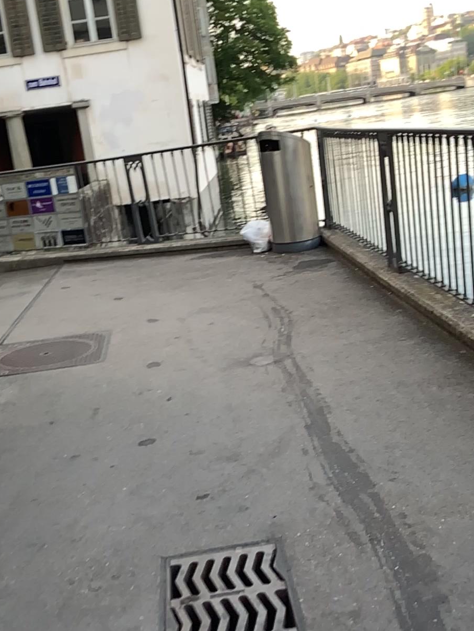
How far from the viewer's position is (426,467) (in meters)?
3.15

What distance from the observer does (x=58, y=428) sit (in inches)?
161

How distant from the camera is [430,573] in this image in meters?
2.48

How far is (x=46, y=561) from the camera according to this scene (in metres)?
2.85

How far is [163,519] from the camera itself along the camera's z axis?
120 inches

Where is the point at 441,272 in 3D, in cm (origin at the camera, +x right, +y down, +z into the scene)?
(122, -26, 498)

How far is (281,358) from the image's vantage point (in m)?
4.76

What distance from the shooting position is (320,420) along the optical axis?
380 cm

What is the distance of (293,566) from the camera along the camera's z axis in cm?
264

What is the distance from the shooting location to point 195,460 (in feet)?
11.7
